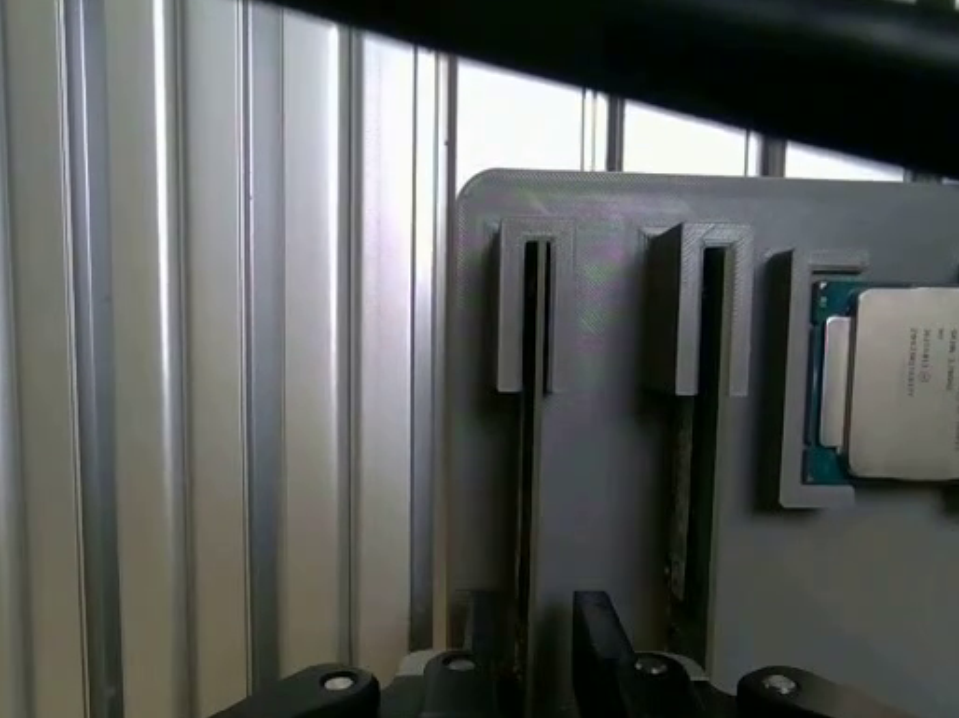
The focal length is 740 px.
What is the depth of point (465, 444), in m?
0.18
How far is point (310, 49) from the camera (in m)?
0.17
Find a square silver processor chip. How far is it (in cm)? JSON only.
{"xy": [935, 347], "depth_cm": 16.0}
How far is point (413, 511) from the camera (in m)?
0.18
